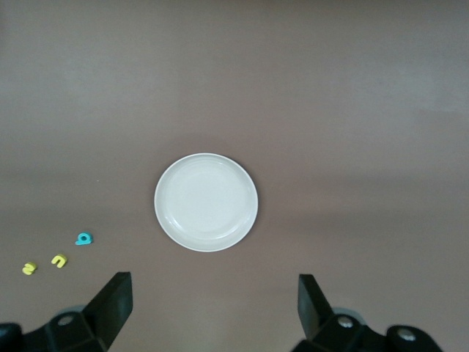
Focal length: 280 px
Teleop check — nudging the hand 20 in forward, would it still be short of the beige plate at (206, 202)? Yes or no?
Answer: No.
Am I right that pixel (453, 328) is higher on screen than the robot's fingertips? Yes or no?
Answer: No.
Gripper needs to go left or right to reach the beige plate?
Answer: left
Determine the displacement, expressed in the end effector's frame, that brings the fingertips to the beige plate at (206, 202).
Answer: Left by 1.8 in; down by 1.4 in; forward by 15.8 in.
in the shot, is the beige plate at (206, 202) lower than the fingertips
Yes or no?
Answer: No.
